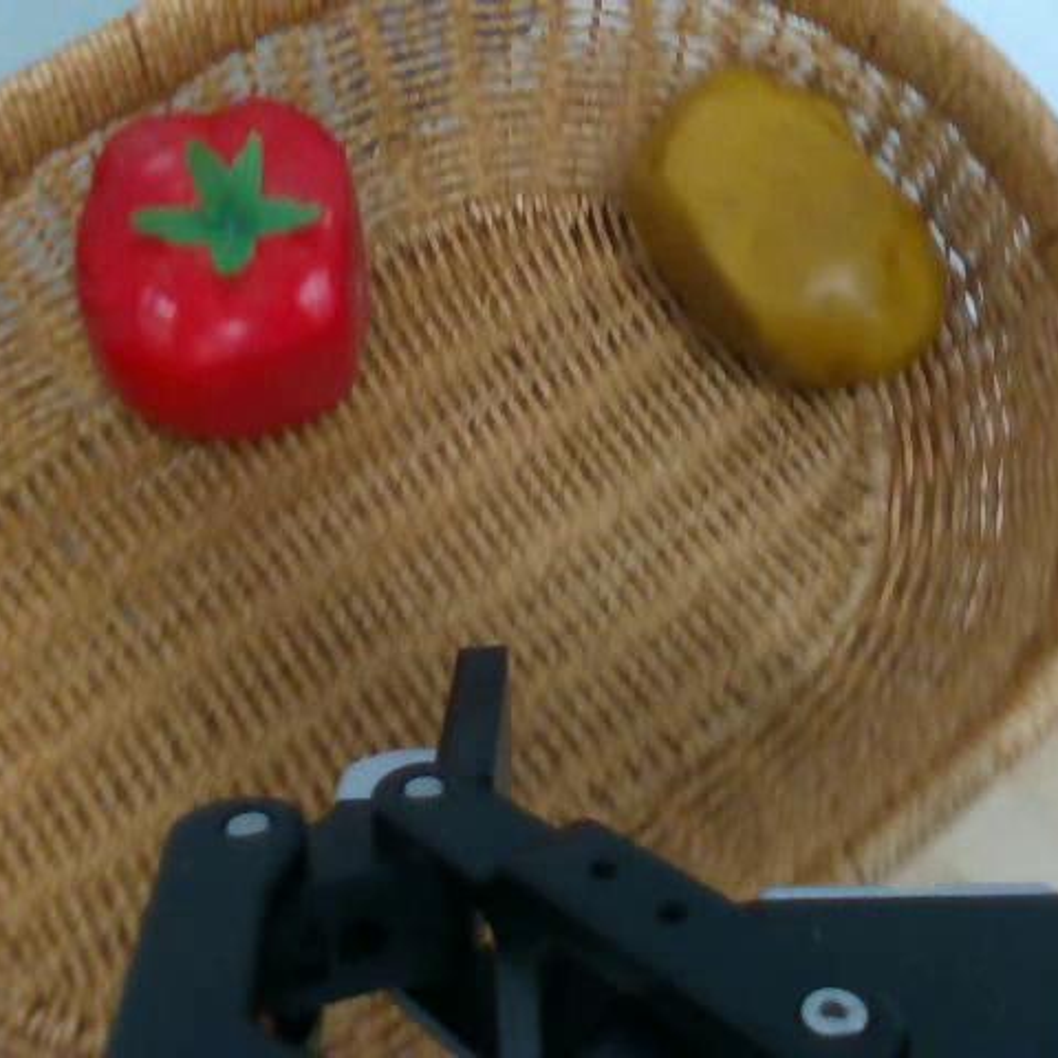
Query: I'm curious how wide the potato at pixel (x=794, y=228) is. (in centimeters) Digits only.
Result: 6.3
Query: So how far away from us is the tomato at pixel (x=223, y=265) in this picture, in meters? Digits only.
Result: 0.304
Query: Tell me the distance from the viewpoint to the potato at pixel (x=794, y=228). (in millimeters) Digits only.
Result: 328
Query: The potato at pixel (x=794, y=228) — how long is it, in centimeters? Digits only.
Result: 8.9
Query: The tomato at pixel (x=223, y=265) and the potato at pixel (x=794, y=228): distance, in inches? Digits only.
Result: 5.4
